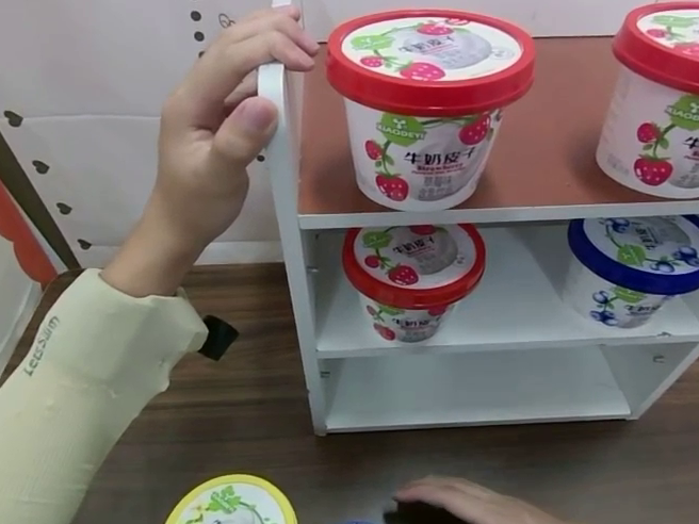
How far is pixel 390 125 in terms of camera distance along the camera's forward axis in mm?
233

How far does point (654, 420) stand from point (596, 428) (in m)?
0.06

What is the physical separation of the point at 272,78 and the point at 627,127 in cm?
18.7

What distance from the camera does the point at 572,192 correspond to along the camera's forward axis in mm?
290

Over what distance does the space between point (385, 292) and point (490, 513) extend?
188 mm

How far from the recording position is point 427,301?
1.174 feet

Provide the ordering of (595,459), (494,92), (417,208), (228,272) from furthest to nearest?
(228,272), (595,459), (417,208), (494,92)

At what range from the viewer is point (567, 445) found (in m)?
0.50

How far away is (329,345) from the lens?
15.59 inches

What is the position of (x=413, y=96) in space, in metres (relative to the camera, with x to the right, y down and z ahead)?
(0.027, -0.078, 0.218)

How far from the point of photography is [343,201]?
0.29 metres

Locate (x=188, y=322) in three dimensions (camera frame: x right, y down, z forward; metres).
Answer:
(-0.095, 0.040, 0.307)

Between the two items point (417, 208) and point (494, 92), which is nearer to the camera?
point (494, 92)

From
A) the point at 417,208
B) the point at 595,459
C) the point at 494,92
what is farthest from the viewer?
the point at 595,459

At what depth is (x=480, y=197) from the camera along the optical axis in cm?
28.7

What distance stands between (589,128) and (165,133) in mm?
261

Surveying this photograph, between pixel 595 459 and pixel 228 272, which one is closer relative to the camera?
pixel 595 459

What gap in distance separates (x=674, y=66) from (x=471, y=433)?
0.40 metres

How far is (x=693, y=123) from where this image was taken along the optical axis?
0.24 meters

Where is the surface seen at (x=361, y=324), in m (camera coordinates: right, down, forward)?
(0.009, 0.055, 0.409)

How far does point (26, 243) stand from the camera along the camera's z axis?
2.006ft

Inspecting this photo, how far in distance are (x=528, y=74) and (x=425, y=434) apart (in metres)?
0.40
